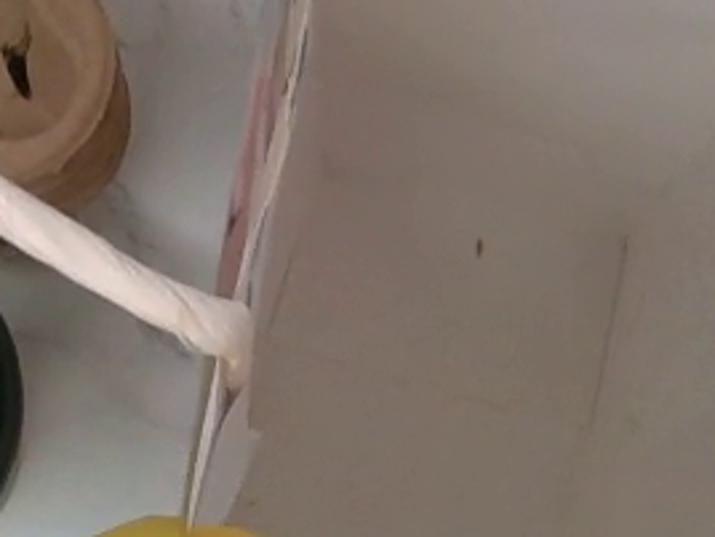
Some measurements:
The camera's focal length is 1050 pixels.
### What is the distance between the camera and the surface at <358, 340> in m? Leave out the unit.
0.359

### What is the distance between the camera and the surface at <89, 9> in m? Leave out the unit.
0.291

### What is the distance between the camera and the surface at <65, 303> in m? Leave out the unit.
0.359

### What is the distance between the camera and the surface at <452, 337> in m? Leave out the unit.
0.361

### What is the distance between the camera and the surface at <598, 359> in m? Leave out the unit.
0.360

